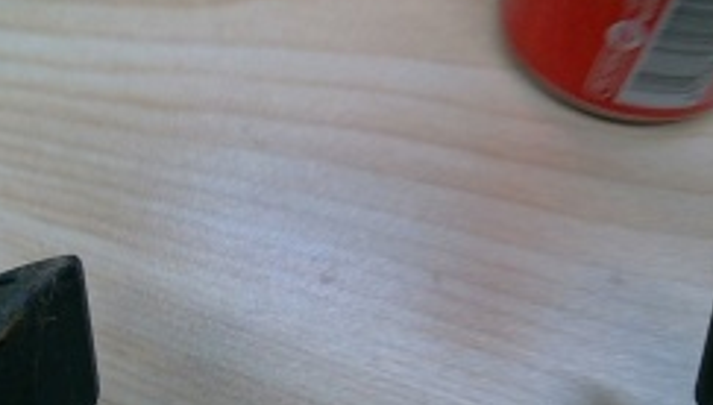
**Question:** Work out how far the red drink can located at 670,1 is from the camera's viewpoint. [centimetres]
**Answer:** 10.8 centimetres

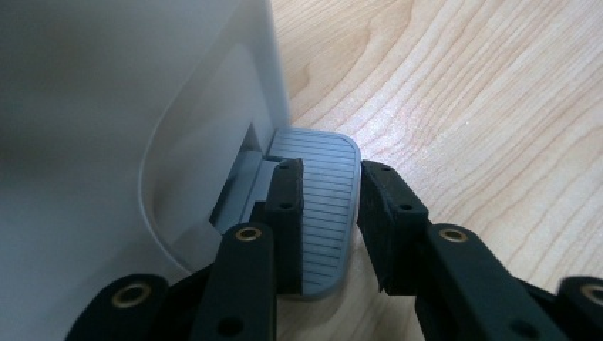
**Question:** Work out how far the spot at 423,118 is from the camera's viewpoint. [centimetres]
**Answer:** 14.4 centimetres

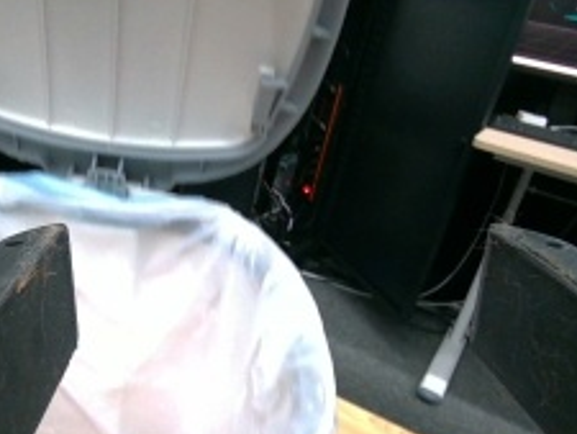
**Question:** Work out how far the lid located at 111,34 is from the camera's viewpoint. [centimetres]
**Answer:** 24.8 centimetres

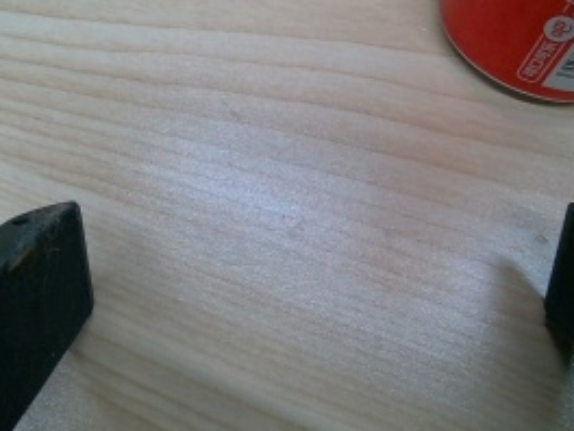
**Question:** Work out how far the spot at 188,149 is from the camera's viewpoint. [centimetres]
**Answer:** 11.0 centimetres

